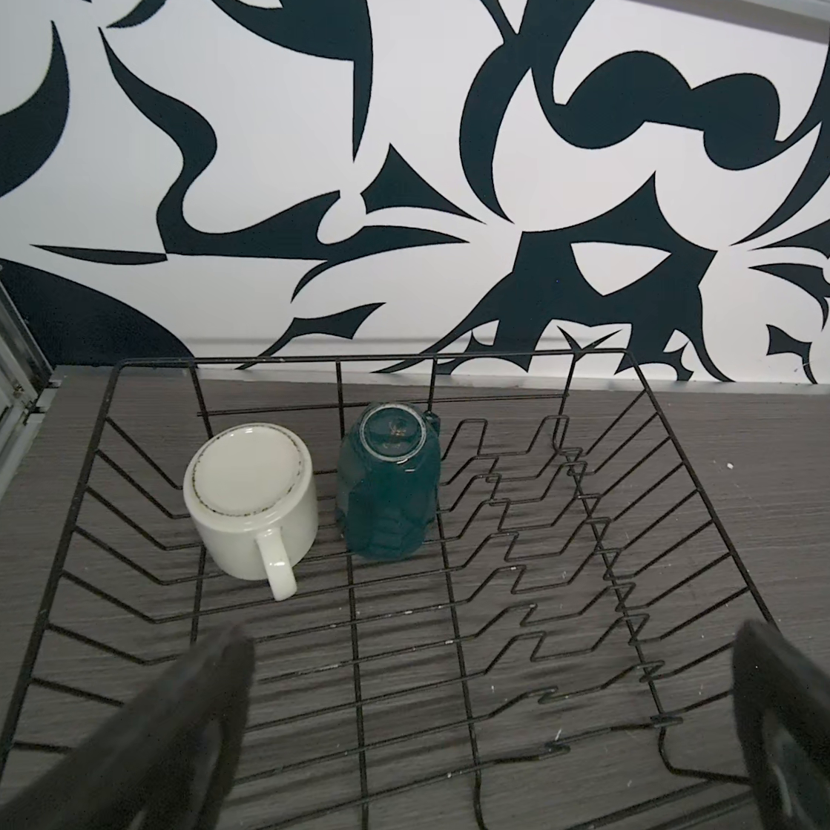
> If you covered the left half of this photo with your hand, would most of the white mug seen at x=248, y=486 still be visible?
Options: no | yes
no
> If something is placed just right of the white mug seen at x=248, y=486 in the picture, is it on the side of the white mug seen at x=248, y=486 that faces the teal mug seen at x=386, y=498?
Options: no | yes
yes
